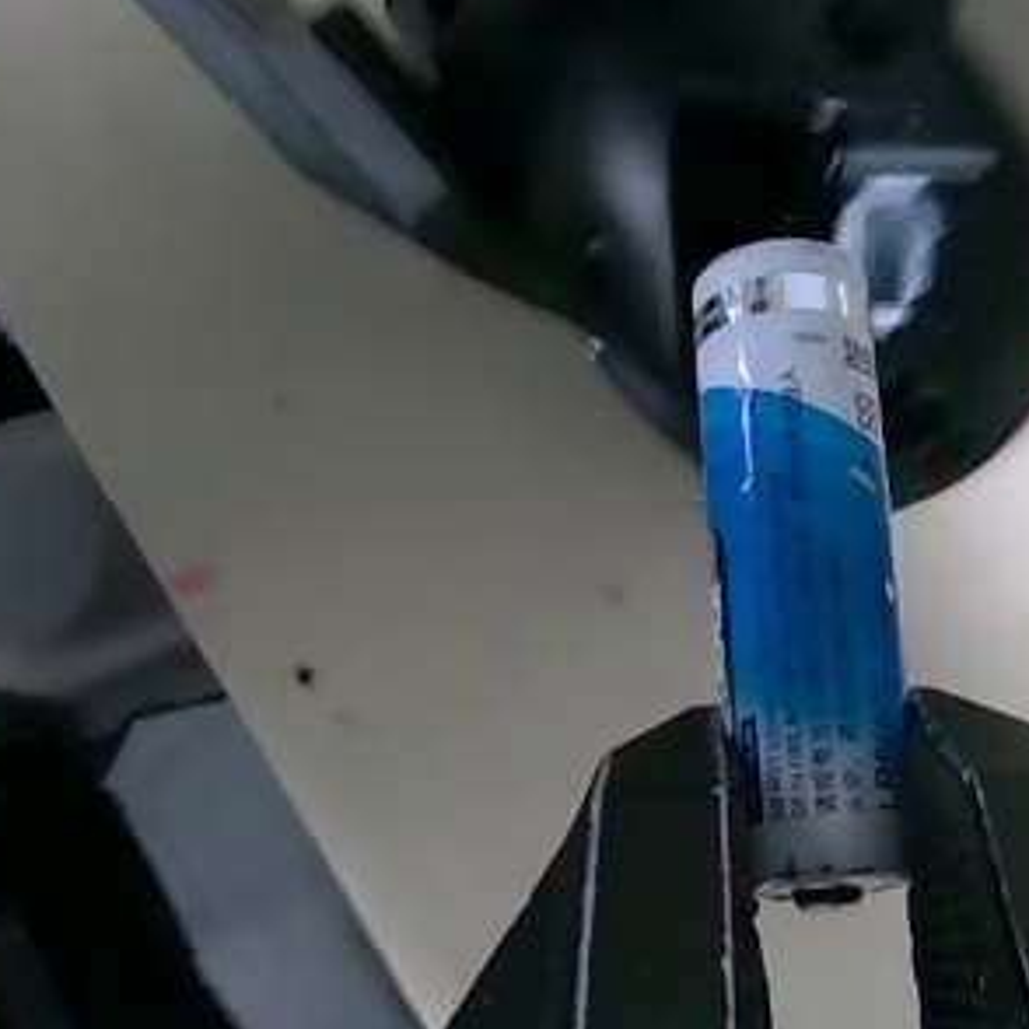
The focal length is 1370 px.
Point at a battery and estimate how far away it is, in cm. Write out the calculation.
Position in the image: (803, 610)
Opposite edges: (717, 576), (895, 562)
Apparent size = sqrt((895 - 717)^2 + (576 - 562)^2) = 179 px
Actual size ≈ 1.3 cm
Depth = focal length * actual size / apparent size = 1370 * 1.3 / 179 = 9.9 cm
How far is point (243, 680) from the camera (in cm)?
20.7
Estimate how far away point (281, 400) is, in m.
0.20
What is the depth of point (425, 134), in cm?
16.7
